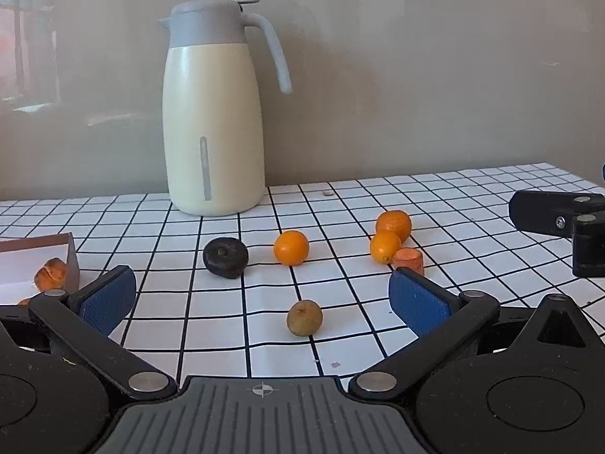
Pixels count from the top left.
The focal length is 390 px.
how wide would u say the brownish-yellow fruit located at (305, 317) is
a: 26 mm
b: 41 mm
a: 26 mm
the cream thermos jug located at (212, 125) vs the brownish-yellow fruit located at (305, 317), which is further away
a: the cream thermos jug
b: the brownish-yellow fruit
a: the cream thermos jug
What's the depth of the small orange fruit located at (394, 221) in this frame?
a: 385 mm
b: 209 mm
c: 1310 mm
d: 710 mm
a: 385 mm
